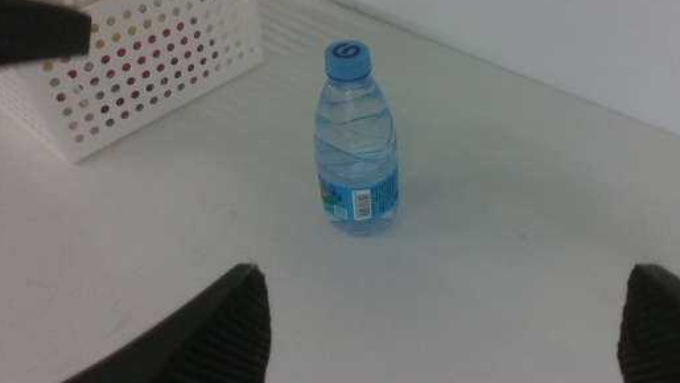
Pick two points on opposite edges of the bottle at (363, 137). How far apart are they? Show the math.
Real size ≈ 6.0 cm
Edge pixels: (314, 139), (394, 136)
Size in the image = √((394 − 314)² + (139 − 136)²) = 80 px
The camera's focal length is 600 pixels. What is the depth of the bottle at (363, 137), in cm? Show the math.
Depth = focal length × real size / size in the image = 600 × 6.0 / 80 = 45.0 cm
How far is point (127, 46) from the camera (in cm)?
53.8
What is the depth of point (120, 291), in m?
0.47
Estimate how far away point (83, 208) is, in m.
0.53
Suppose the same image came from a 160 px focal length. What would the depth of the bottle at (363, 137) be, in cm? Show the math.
Depth = focal length × real size / size in the image = 160 × 6.0 / 80 = 12.0 cm
